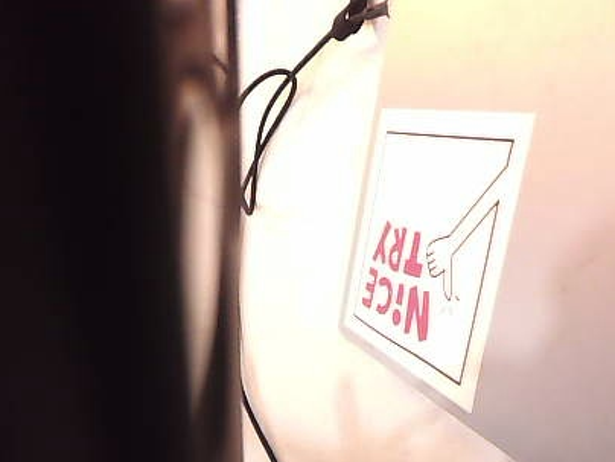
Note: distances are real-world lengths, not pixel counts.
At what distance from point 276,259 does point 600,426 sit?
28.1 centimetres

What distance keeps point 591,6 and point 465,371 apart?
0.355 ft

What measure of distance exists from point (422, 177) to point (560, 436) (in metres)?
0.10

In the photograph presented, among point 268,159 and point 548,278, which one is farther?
point 268,159

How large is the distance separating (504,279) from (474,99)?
0.06 m

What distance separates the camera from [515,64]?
0.21 meters

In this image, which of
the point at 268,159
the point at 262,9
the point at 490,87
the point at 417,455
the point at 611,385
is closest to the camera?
the point at 611,385

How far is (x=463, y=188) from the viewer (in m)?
0.23

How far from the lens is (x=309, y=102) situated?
1.341 feet

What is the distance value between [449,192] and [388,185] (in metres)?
0.04

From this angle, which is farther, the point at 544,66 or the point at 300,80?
the point at 300,80

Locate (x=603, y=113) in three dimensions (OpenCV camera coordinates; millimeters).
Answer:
(73, -29, 178)

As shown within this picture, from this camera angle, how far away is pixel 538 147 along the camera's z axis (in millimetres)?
198

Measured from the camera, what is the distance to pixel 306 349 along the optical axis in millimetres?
378

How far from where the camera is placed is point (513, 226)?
8.02 inches

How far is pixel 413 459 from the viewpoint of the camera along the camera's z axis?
27.3 centimetres

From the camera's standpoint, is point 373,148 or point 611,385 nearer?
point 611,385

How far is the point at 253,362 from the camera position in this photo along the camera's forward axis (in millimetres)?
453

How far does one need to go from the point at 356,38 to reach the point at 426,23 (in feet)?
0.34

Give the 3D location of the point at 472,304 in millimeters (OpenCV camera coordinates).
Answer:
(51, 23, 217)

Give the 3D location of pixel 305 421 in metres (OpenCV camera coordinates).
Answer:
(-0.001, 0.103, 0.370)

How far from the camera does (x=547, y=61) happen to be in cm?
19.9

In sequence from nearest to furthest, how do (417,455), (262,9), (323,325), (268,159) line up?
(417,455)
(323,325)
(268,159)
(262,9)
